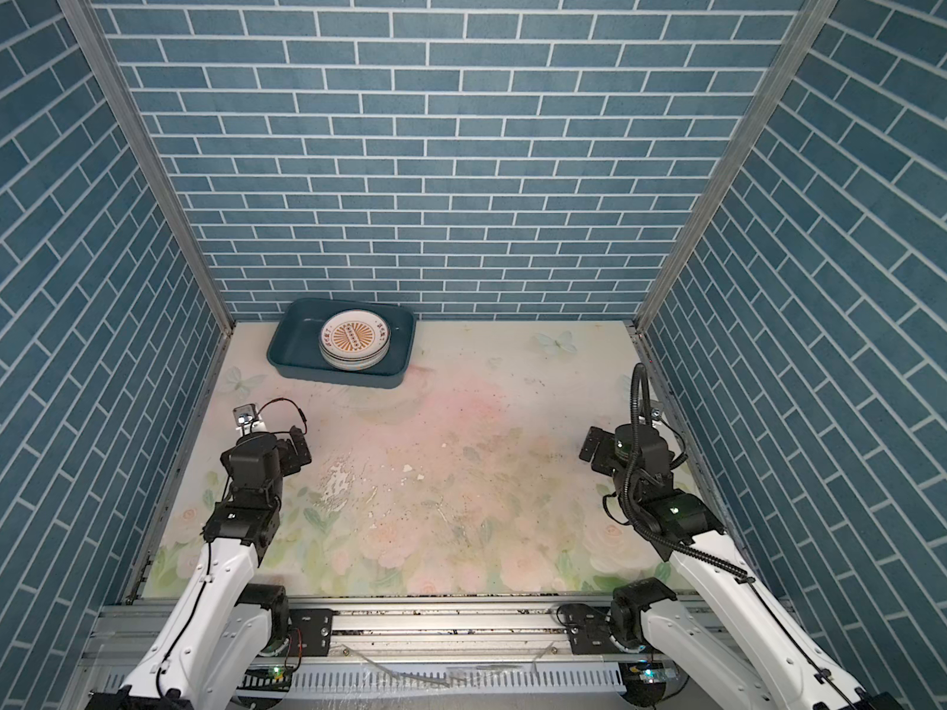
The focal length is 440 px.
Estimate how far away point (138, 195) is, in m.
0.91
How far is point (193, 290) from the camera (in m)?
1.12
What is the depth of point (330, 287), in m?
1.20
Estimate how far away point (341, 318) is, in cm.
117.9
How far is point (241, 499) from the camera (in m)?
0.63
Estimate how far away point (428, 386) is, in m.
1.11
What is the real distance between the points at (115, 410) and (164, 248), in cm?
39.8
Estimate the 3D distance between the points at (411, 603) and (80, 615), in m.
0.56
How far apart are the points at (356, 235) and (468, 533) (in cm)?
73.0
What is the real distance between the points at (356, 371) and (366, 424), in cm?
13.6
